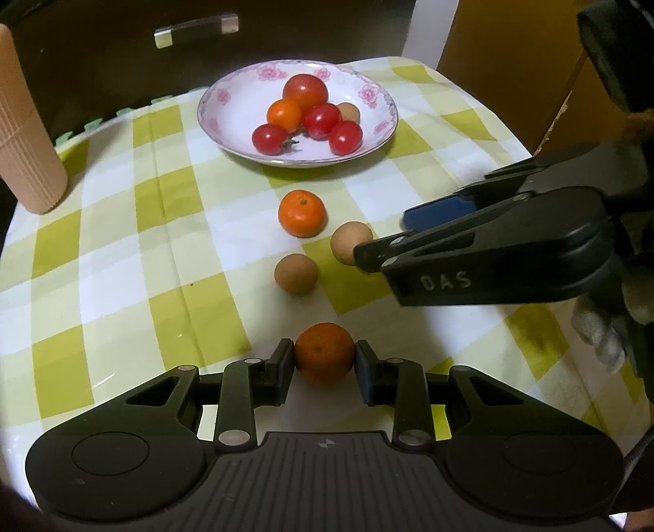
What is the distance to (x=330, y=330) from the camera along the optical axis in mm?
146

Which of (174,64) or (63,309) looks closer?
(63,309)

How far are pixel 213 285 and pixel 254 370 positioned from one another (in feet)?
0.326

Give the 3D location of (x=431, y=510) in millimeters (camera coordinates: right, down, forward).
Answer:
(18, 40, 39)

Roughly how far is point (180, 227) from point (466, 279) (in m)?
0.193

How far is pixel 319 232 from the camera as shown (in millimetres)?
218

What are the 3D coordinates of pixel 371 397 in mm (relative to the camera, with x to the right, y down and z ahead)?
(16, 43, 104)

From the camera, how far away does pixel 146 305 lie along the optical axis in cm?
17.5

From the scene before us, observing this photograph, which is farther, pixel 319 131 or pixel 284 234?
pixel 319 131

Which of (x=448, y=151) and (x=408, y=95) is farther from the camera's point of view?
(x=408, y=95)

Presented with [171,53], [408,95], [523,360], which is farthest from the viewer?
[408,95]

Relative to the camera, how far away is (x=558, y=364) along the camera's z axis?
0.187m

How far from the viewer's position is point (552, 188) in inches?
3.58

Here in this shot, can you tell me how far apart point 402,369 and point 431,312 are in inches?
4.38

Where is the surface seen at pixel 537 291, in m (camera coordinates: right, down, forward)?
(0.059, 0.004, 0.071)

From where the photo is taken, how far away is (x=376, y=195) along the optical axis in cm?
24.1

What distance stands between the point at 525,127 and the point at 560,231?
2.573 feet

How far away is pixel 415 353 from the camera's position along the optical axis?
0.605 feet

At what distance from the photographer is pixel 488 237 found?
86 millimetres

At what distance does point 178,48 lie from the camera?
238 mm

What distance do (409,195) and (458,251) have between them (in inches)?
6.53

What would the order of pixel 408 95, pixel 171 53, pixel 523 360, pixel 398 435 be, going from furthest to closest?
pixel 408 95 > pixel 171 53 > pixel 523 360 > pixel 398 435

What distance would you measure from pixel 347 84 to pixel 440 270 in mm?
274
